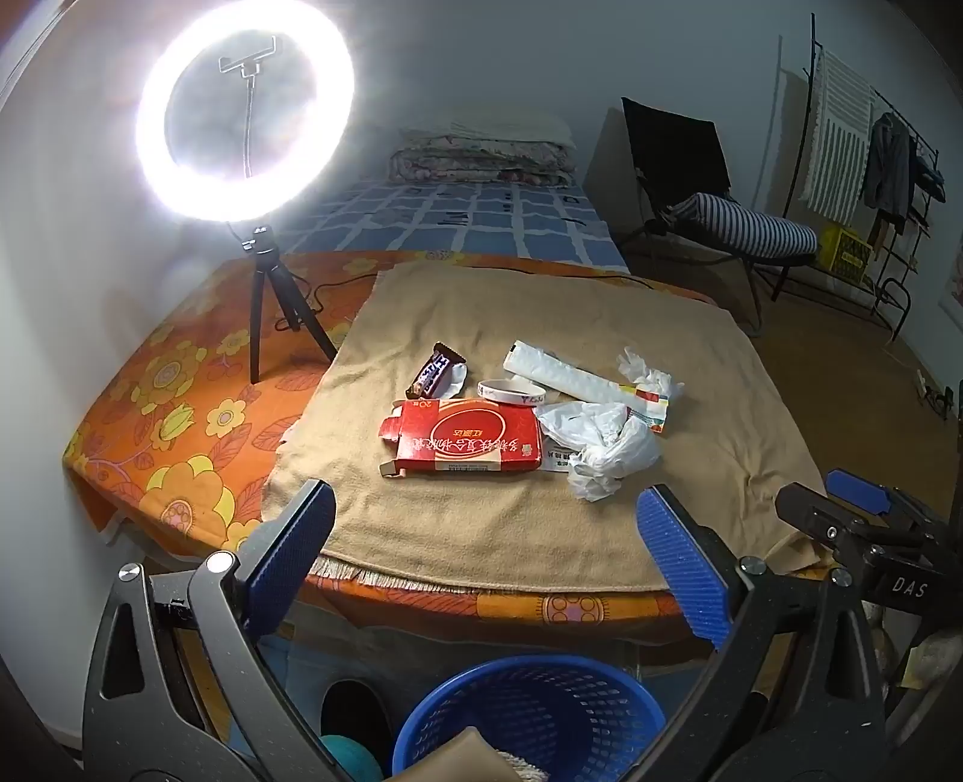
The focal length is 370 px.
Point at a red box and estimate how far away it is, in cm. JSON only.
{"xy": [463, 435], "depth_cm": 35.1}
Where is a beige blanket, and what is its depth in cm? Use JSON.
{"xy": [486, 530], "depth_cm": 30.5}
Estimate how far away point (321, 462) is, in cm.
34.4
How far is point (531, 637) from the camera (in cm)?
29.4
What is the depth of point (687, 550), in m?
0.082
